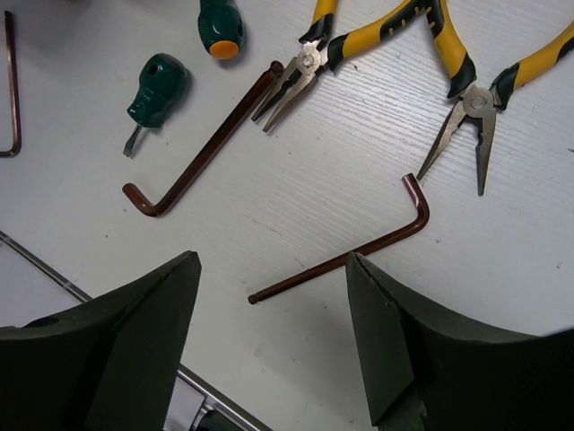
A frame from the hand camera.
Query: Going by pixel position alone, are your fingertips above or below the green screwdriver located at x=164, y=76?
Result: below
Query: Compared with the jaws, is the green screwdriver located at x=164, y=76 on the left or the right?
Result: left
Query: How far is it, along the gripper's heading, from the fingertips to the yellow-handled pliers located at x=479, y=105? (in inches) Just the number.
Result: 5
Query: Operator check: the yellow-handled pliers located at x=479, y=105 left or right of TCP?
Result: right
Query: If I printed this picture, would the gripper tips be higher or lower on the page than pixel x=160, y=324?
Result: higher
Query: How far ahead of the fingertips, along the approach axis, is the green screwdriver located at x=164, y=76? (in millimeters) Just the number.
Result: 179
